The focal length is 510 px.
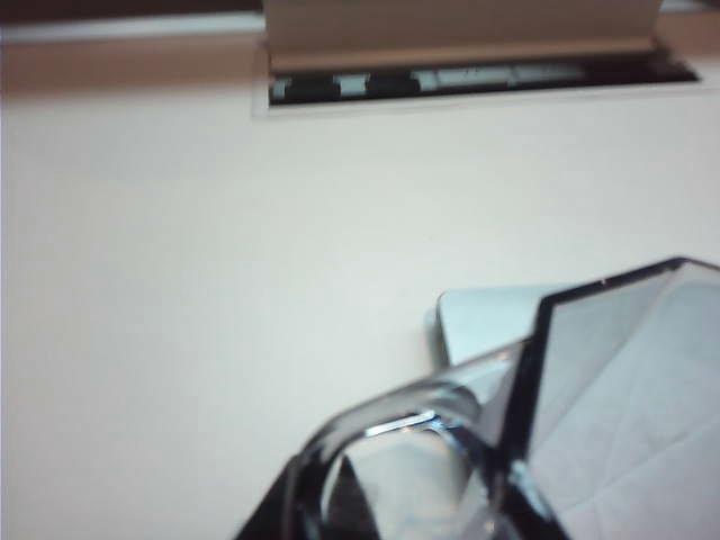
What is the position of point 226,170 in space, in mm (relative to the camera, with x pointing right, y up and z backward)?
(-101, 71, -361)

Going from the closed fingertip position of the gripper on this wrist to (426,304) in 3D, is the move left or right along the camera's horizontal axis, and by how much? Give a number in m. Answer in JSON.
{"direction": "right", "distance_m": 0.041}

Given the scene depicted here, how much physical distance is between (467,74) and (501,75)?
0.030 metres

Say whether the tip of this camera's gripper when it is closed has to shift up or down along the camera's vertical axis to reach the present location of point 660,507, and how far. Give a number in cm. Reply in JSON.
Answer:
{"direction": "down", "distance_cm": 5.2}

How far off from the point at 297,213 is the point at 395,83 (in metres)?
0.179

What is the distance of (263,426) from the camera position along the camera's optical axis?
9.35 inches

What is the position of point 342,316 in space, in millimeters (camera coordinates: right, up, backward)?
(-15, -25, -279)

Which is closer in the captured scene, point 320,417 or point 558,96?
point 320,417

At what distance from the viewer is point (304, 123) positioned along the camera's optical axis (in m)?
0.400

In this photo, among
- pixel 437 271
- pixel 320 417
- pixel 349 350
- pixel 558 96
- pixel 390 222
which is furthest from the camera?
pixel 558 96

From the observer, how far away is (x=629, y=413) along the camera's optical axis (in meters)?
0.219

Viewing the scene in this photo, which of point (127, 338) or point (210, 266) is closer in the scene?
point (127, 338)

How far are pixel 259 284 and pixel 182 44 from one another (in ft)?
1.023

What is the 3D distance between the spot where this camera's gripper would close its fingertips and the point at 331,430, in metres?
0.134

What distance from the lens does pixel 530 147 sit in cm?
38.0

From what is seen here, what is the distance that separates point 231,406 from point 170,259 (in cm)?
10.8

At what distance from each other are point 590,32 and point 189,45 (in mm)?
380

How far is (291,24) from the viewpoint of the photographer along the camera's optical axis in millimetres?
457

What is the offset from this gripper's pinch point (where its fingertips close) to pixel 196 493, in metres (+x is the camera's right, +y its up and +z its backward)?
(-0.064, -0.056, -0.123)

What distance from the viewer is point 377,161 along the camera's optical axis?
1.210ft

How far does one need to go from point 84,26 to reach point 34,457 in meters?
0.418

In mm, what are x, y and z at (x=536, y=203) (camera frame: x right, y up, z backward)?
(111, 45, -340)

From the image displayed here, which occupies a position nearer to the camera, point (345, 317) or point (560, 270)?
point (345, 317)

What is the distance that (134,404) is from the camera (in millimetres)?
245

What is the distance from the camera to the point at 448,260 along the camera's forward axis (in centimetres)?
30.6

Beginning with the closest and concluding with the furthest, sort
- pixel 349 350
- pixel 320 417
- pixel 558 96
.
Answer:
pixel 320 417 → pixel 349 350 → pixel 558 96

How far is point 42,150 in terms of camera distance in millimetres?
374
